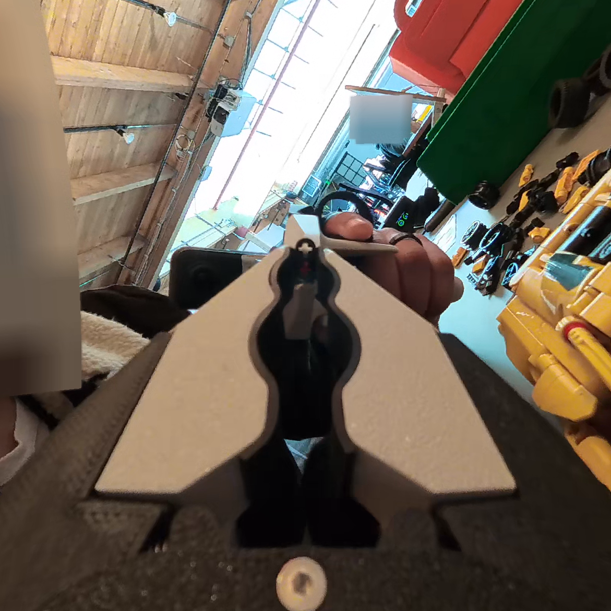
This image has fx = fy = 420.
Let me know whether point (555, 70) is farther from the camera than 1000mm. no
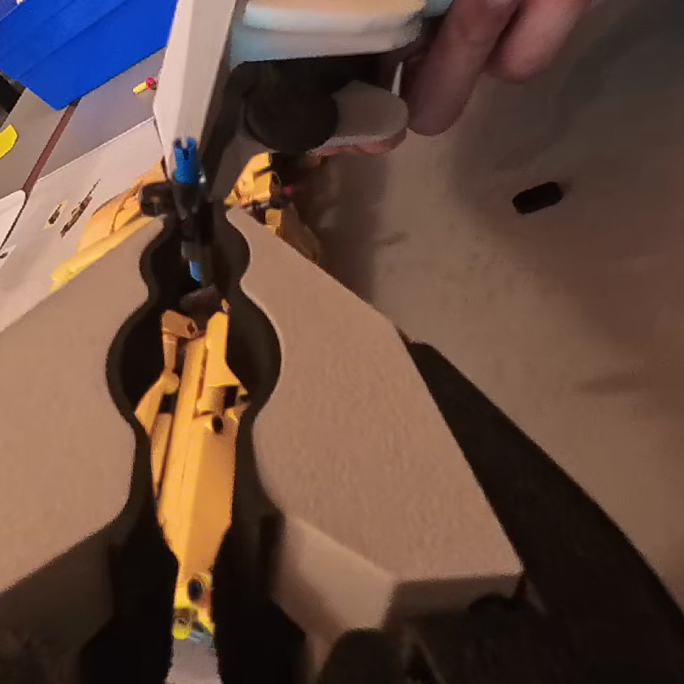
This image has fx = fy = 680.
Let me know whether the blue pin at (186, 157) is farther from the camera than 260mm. no
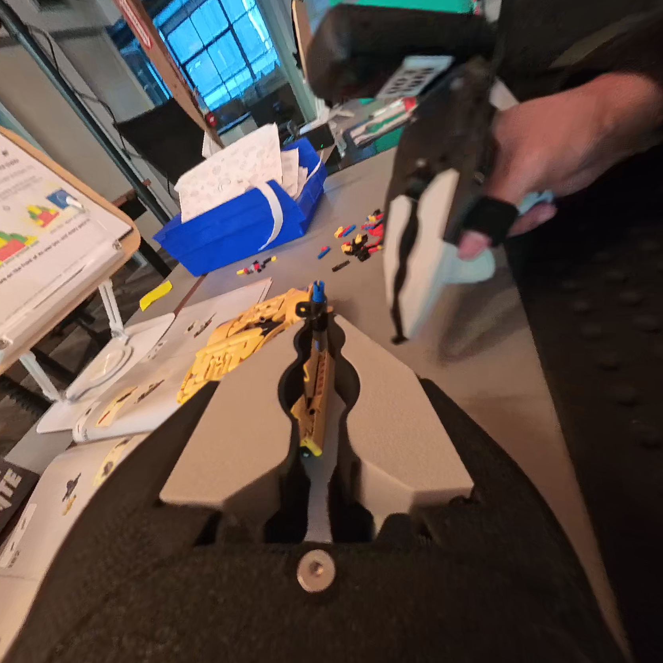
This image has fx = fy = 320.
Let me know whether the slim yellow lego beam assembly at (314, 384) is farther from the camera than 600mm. no
